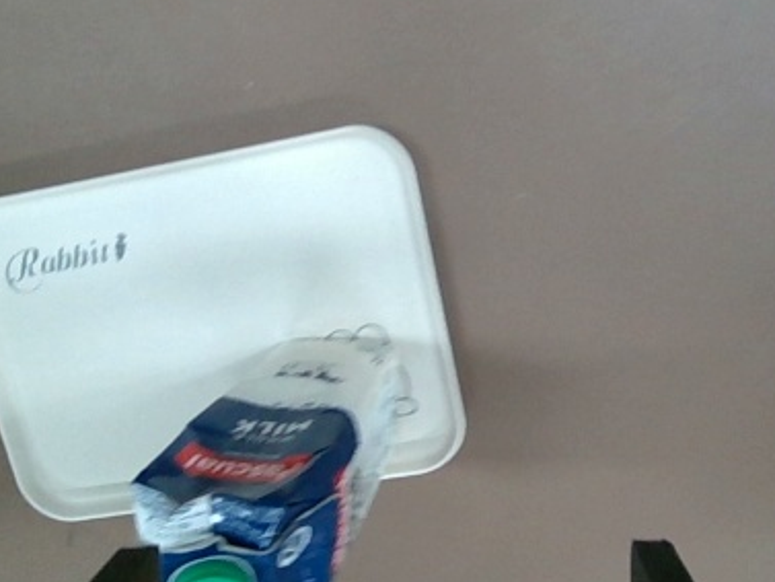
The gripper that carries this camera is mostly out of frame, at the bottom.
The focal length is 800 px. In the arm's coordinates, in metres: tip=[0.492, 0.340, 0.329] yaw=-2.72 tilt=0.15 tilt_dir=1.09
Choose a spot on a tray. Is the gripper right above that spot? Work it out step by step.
Tray: pixel (198, 295)
Going straight down, the gripper lands at: (489, 254)
Gap right in the picture ≈ -0.178 m
Gap up in the picture ≈ -0.024 m
Picture right, in the arm's axes = (cos(yaw), sin(yaw)) = (cos(-2.72), sin(-2.72)) = (-0.912, -0.409)
Picture up, in the arm's axes = (-sin(yaw), cos(yaw)) = (0.409, -0.912)
Move = gap right × picture right + gap up × picture up = -0.178 × (-0.912, -0.409) + (-0.024) × (0.409, -0.912) = (0.153, 0.095) m
New position = tip + move = (0.492, 0.340) + (0.153, 0.095) = (0.645, 0.435) m
Distance to move = √(0.153² + 0.095²) = 0.180 m
Lined up (within 0.02 m)? 0.180 ≥ 0.02, so no
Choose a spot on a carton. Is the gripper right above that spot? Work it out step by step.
Carton: pixel (264, 500)
Going straight down, the gripper lands at: (489, 254)
Gap right in the picture ≈ -0.073 m
Gap up in the picture ≈ -0.056 m
Picture right, in the arm's axes = (cos(yaw), sin(yaw)) = (cos(-2.72), sin(-2.72)) = (-0.912, -0.409)
Picture up, in the arm's axes = (-sin(yaw), cos(yaw)) = (0.409, -0.912)
Move = gap right × picture right + gap up × picture up = -0.073 × (-0.912, -0.409) + (-0.056) × (0.409, -0.912) = (0.044, 0.081) m
New position = tip + move = (0.492, 0.340) + (0.044, 0.081) = (0.536, 0.421) m
Distance to move = √(0.044² + 0.081²) = 0.092 m
Lined up (within 0.02 m)? 0.092 ≥ 0.02, so no
